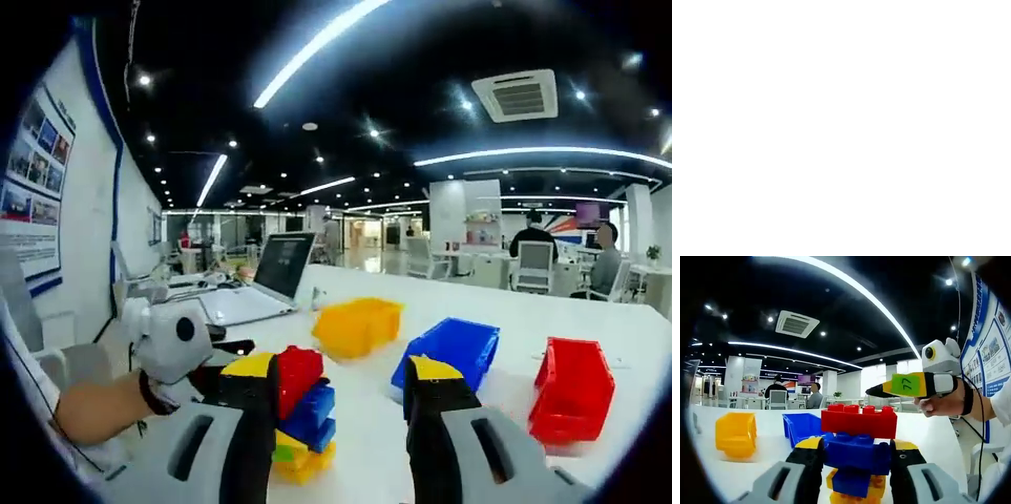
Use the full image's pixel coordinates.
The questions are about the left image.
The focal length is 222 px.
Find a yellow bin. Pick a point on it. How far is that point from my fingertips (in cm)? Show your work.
Where the fingertips would meet: at (358, 344), depth ≈ 12.8 cm
Yellow bin: at (358, 324), depth ≈ 39.2 cm
Ahead = object depth - fingertip depth = 39.2 - 12.8 = 26.4 cm
Right of the fingertips ≈ 2.2 cm
Down from the fingertips ≈ 7.3 cm
Distance = √(ahead² + right² + down²) = √(26.4² + 2.2² + 7.3²) = 27.5 cm
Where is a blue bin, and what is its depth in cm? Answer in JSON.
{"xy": [452, 347], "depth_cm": 34.7}
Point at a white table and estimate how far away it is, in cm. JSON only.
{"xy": [504, 304], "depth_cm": 60.9}
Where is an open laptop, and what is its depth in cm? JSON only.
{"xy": [275, 268], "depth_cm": 78.4}
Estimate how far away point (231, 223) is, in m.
5.066
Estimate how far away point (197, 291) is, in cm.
79.3
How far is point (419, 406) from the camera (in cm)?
6.2
